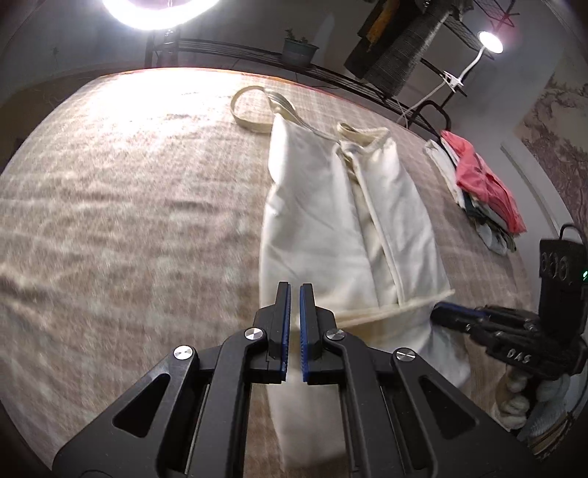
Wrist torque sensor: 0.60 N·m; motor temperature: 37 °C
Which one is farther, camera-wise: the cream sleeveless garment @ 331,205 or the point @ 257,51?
the point @ 257,51
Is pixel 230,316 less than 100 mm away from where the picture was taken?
no
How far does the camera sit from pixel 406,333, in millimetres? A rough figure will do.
153 mm
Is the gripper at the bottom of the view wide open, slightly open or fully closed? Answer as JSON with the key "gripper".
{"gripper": "slightly open"}
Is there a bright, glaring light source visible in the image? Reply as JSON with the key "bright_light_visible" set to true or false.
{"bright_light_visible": true}
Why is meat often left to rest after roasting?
Resting helps the meat hold on to its juices when it is cut.
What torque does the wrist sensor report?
0.60 N·m
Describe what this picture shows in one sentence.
A dark two-fingered gripper is over a pale garment laid on a beige, patterned cloth surface, with a second robot gripper at the right and a pile of folded fabric behind it.
